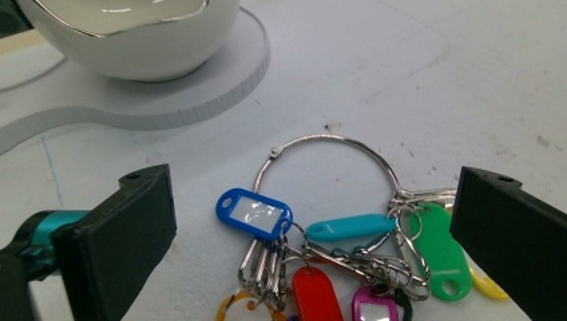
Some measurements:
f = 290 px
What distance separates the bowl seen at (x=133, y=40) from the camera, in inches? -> Approximately 6.4 in
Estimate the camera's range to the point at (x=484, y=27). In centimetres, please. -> Approximately 27.9 cm
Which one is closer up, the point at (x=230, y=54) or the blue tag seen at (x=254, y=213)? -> The blue tag seen at (x=254, y=213)
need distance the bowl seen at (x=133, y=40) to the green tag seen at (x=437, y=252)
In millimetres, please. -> Approximately 198 mm
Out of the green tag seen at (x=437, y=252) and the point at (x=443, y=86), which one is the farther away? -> The point at (x=443, y=86)
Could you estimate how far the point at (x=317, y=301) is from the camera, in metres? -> Approximately 0.131 m
